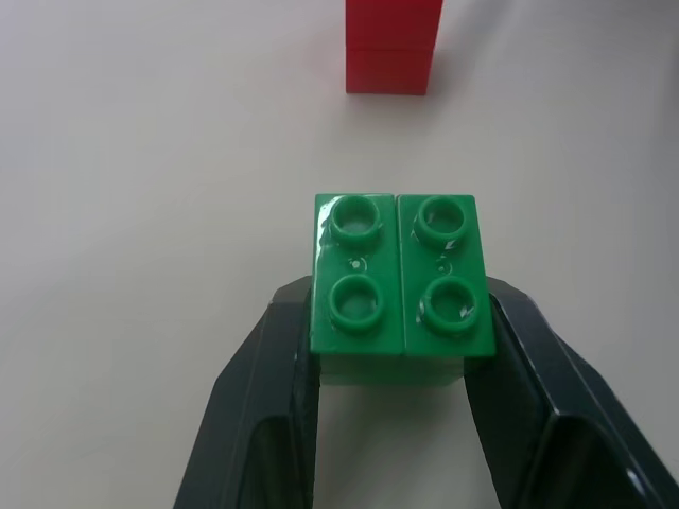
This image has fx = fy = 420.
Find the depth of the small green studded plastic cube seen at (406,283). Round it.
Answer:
~8cm.
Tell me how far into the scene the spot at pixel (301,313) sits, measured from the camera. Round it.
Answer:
~8cm.
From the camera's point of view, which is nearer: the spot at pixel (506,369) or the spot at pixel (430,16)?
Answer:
The spot at pixel (506,369).
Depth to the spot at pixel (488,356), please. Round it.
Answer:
~7cm.
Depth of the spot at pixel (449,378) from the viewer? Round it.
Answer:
~9cm.
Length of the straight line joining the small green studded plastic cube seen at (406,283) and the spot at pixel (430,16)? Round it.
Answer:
~11cm.
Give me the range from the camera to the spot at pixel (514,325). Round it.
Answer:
~7cm.
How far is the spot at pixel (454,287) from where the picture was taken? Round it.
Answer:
~8cm.
